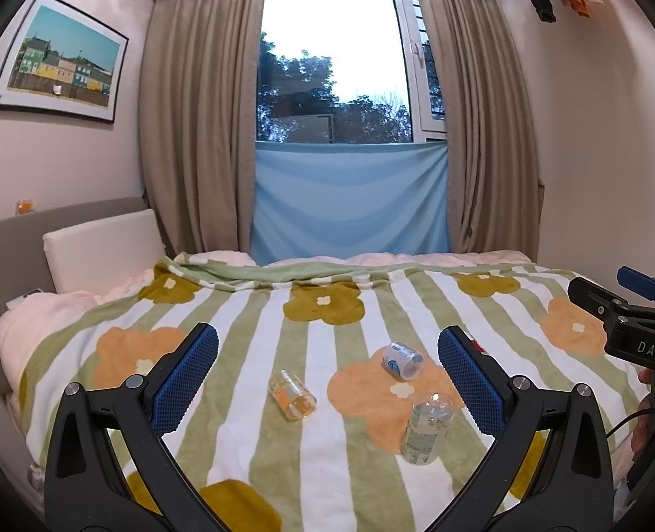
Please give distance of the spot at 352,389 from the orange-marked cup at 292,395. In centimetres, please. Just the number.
12.7
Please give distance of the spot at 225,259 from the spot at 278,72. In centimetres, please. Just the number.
105.2
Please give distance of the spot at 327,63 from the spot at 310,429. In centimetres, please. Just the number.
155.1
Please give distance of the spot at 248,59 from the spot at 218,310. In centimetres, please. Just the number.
119.0
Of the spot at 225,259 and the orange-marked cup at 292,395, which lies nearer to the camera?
orange-marked cup at 292,395
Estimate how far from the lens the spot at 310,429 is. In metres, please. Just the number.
0.362
